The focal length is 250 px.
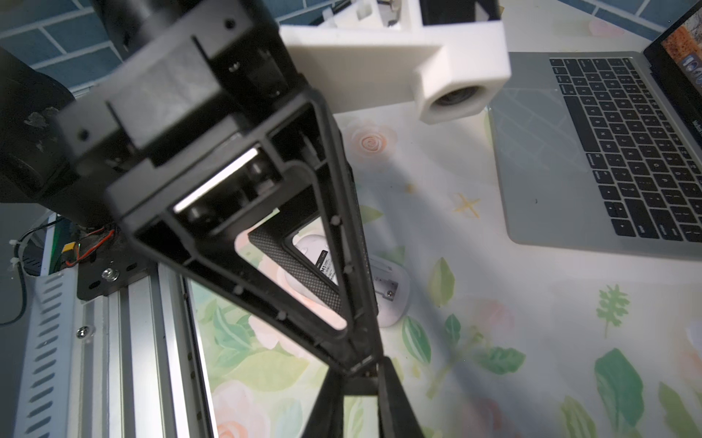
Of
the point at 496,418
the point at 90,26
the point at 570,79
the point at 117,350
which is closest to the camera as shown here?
the point at 496,418

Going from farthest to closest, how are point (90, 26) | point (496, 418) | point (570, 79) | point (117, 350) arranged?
1. point (90, 26)
2. point (570, 79)
3. point (117, 350)
4. point (496, 418)

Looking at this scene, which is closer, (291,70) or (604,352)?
(291,70)

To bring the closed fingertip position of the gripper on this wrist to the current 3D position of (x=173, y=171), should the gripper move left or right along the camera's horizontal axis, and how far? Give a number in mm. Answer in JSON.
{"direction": "left", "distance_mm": 48}

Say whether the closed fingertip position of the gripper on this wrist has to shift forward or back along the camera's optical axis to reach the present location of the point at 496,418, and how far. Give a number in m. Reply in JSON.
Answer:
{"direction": "forward", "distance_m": 0.085}

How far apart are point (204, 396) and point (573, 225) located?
0.37 meters

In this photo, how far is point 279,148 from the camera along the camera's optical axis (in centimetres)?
6.8

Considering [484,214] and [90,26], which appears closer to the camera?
[484,214]

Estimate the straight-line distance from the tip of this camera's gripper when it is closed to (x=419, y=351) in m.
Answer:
0.13

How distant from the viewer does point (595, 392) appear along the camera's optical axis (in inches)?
7.21

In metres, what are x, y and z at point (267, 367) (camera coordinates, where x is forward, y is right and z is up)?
(0.207, -0.073, -0.111)

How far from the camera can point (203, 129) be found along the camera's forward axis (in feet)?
0.21

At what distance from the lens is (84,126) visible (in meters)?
0.06

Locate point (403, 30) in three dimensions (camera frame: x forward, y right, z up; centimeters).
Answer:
(8.5, 1.7, 6.3)

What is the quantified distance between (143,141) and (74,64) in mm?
557

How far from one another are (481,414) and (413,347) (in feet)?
0.20

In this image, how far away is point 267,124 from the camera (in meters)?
0.06

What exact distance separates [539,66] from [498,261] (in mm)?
316

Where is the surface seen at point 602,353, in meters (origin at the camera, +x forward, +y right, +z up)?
(0.194, 0.197, -0.094)

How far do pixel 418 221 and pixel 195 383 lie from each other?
24.6 cm

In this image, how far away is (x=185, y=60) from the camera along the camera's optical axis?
0.201ft

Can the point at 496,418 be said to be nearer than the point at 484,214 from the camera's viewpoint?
Yes

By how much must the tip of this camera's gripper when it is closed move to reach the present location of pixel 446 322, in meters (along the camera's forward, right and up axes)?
(0.119, 0.079, -0.028)

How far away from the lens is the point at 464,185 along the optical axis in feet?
0.92

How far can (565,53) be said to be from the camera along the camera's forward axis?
37.4cm

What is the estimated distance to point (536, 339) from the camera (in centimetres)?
20.2

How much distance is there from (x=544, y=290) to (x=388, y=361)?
0.21 meters
